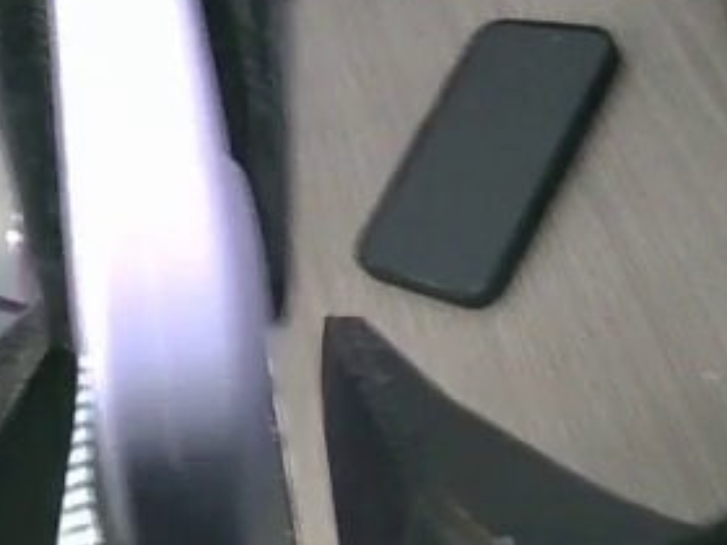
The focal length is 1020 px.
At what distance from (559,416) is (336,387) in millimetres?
307

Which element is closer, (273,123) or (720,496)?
(273,123)

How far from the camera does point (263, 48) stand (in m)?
0.100

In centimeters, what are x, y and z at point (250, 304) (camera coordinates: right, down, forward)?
(-0.8, 0.2, 7.5)

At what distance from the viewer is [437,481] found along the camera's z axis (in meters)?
0.086

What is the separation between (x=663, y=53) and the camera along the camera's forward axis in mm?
479

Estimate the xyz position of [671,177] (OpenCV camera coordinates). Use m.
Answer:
(0.127, -0.040, 0.446)

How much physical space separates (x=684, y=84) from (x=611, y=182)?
5.7 cm

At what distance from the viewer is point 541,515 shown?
0.252 ft

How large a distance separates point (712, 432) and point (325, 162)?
233 millimetres

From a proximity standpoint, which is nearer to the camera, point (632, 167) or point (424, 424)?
point (424, 424)

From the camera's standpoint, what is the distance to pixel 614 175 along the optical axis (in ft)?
1.501

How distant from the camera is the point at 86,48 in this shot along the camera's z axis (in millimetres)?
81

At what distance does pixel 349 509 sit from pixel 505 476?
0.029 m

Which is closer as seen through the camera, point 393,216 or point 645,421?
point 645,421

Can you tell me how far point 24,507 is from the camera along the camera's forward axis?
0.099 metres

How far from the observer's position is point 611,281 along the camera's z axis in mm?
433

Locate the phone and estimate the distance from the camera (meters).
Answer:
(492, 162), 0.474 meters
